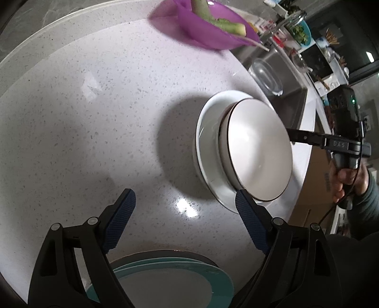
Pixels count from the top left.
**Question:** What's the depth to the spot at pixel (103, 262), in cm?
**Answer:** 3.9

**Question:** Find the distance between the spot at pixel (213, 36) and the camera. Use cm.
**Answer:** 23.2

**Question:** So how far away from us is the spot at pixel (202, 33) in this picture, in cm?
**Answer:** 24.1

**Question:** Camera distance of the spot at pixel (103, 215), in cm?
**Answer:** 7.1

**Question:** How far does the camera sit from the spot at pixel (215, 32), in cm?
**Answer:** 21.6

**Question:** How far from the camera would you say the spot at pixel (205, 33) is, in cm?
**Answer:** 23.2

**Question:** how far the spot at pixel (103, 262) from the spot at pixel (215, 32)
Use cm.
**Answer:** 35.9

**Question:** How far is the spot at pixel (274, 263) from me, looking through this camera, in cm?
**Answer:** 4.1

